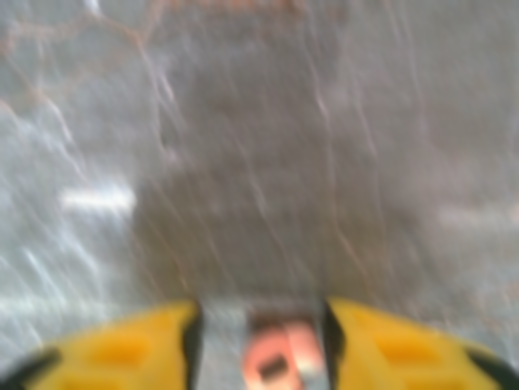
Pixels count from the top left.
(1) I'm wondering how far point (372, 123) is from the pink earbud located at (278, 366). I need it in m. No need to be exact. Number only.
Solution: 0.06
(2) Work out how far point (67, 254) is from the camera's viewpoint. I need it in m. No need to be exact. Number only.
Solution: 0.08
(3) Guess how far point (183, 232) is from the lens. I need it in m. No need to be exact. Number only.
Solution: 0.08
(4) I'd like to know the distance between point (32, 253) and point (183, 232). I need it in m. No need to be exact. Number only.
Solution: 0.04
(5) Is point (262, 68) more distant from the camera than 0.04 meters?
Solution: Yes.
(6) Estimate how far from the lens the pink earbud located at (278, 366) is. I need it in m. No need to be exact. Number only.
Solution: 0.08
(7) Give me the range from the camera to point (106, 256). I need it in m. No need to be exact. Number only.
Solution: 0.08
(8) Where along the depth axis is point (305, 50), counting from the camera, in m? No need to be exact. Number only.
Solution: 0.06
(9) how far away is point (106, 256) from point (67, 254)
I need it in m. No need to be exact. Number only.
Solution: 0.01
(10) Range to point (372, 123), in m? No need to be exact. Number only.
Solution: 0.07
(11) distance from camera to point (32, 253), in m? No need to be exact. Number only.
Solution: 0.08
